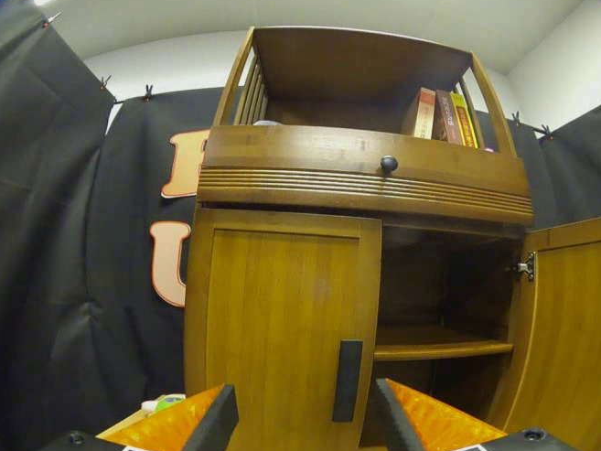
Q1. What is the distance between the camera and the point at (507, 248)?
[a] 1147 mm [b] 729 mm [c] 463 mm
A1. c

Q2. Nearer to camera: the point at (134, 155), or the shoe cabinet @ (359, 177)?
[a] the shoe cabinet @ (359, 177) [b] the point at (134, 155)
A2. a

Q3. How far would I have to move to get from the inner shelf @ (436, 344) to the point at (424, 316) in a straight line?
[a] 165 mm [b] 479 mm [c] 235 mm [d] 336 mm
A3. d

Q4. Pick the nearer of the point at (114, 316) and the inner shelf @ (436, 344).
[a] the point at (114, 316) [b] the inner shelf @ (436, 344)
A4. b

